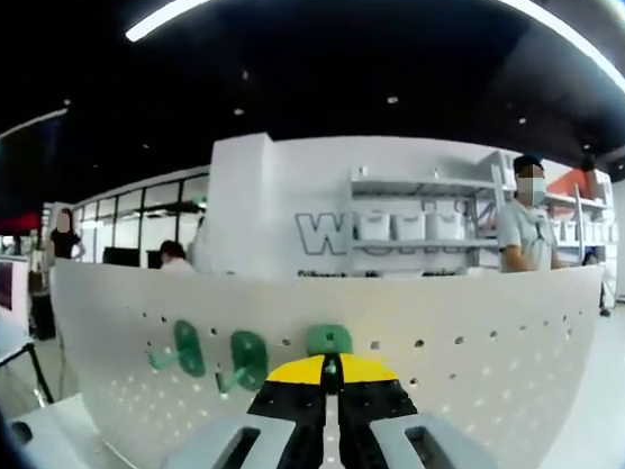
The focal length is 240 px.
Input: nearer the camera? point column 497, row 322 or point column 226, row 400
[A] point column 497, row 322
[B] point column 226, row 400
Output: [A] point column 497, row 322
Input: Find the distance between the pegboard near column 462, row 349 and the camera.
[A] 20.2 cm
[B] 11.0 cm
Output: [B] 11.0 cm
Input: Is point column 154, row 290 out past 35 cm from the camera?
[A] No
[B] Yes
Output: [A] No
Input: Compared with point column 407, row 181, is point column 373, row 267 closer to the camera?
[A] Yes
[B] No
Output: [B] No
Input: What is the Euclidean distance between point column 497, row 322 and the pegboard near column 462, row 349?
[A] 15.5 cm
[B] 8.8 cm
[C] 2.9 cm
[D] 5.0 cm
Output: [C] 2.9 cm
